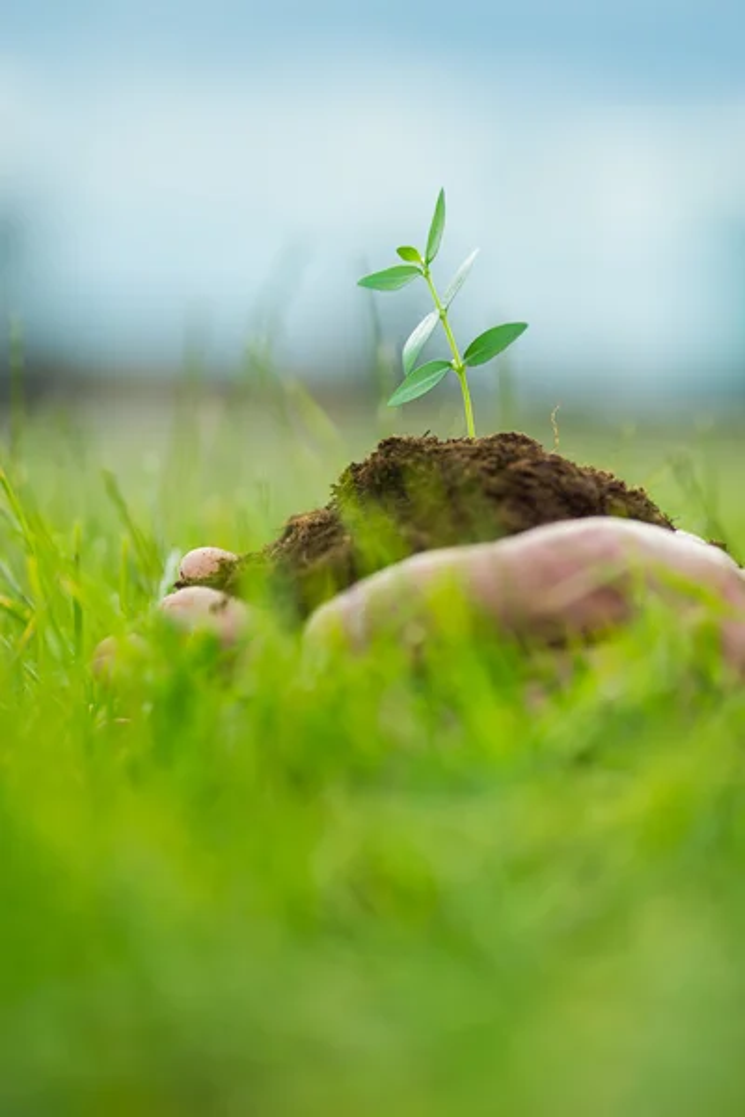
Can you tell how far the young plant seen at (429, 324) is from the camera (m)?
Estimated at 0.539m.
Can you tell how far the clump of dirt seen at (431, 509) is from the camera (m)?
Estimated at 0.502m.
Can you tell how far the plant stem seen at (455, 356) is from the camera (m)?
Estimated at 0.550m.
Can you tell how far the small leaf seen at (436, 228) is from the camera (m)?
Estimated at 0.542m.
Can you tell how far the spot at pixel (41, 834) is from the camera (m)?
Estimated at 0.376m.
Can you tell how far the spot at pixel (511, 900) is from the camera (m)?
Estimated at 0.368m.
